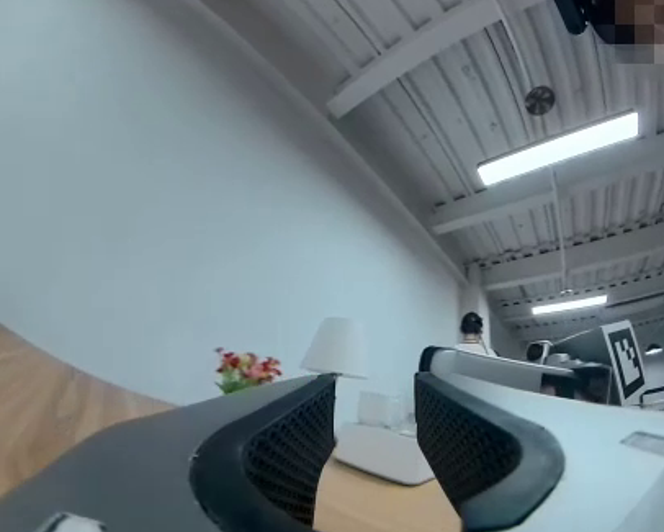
[request] If you stretched a string from point 385,229 straight to point 422,306, how long would it be? No need to be exact. Say it as you would aloud.
[reply] eighty-seven centimetres
[request] If you stretched a string from point 509,288 straight to point 550,280, how long would it be? No need to be exact. Say it as you would aloud.
[reply] sixty-four centimetres
[request] If you stretched a string from point 331,102 straight to point 265,313, how long would it be? No need to be exact. Say it as you would aloud.
[reply] one hundred forty-seven centimetres
[request] quick q: point 550,280 farther from cam than point 265,313? Answer yes or no.
[reply] yes
